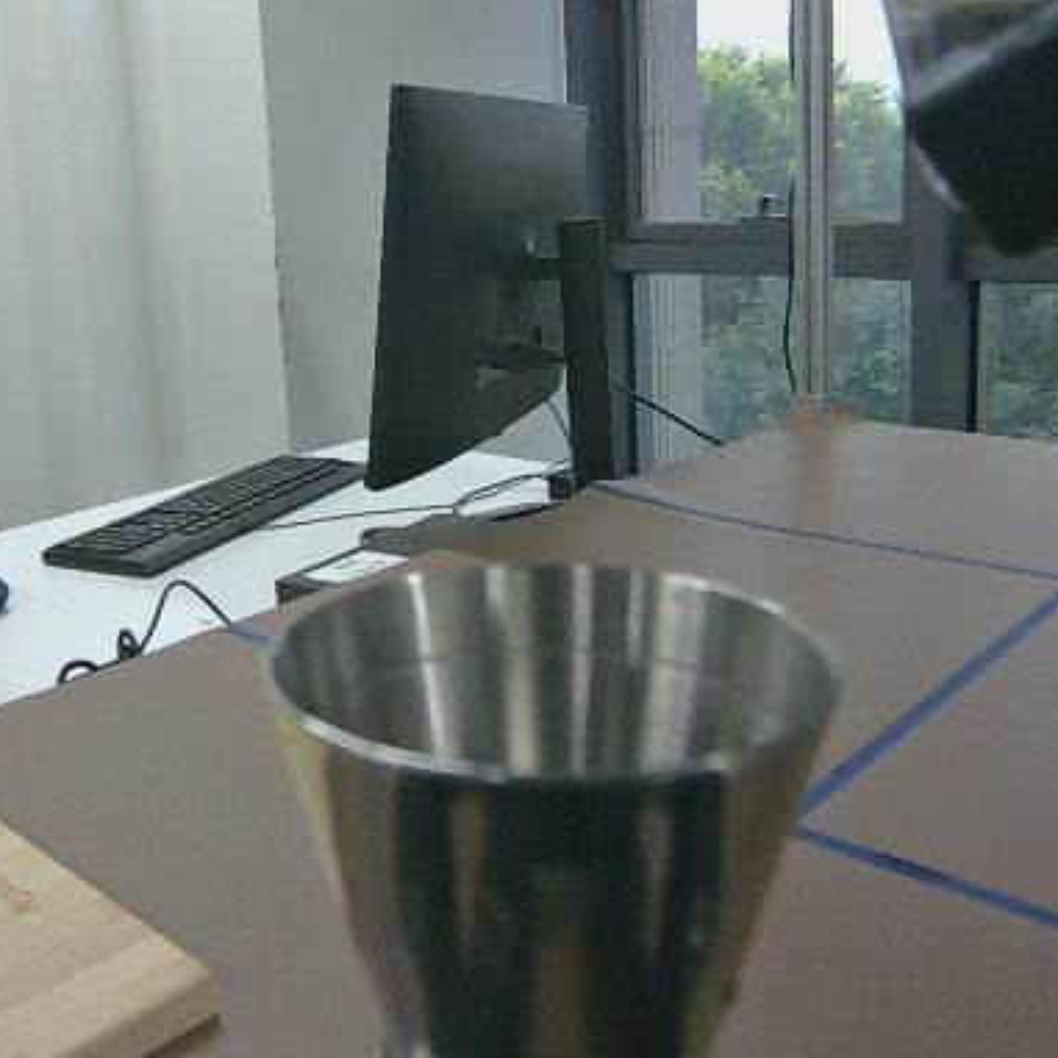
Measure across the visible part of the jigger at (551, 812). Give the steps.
Physical size ≈ 9.1 cm
Edge pixels: (306, 812), (795, 812)
Size in the image = 795 − 306 = 489 px
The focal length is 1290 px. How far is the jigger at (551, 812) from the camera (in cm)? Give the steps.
Depth = focal length × physical size / size in the image = 1290 × 9.1 / 489 = 24.0 cm
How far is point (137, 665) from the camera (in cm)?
78.0
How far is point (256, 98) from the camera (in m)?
2.436
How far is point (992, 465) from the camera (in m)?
1.166
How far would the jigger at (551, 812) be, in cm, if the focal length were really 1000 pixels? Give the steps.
Depth = focal length × physical size / size in the image = 1000 × 9.1 / 489 = 18.6 cm
